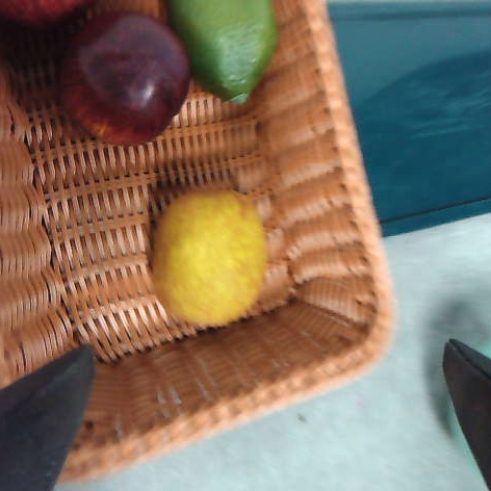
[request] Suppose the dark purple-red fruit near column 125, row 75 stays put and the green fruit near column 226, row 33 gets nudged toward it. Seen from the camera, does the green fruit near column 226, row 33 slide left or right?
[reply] left
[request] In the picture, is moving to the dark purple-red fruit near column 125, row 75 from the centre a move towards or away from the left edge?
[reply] towards
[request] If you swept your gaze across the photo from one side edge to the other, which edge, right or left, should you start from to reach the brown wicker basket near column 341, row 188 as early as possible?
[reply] right
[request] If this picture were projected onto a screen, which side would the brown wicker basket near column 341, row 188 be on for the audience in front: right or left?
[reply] right
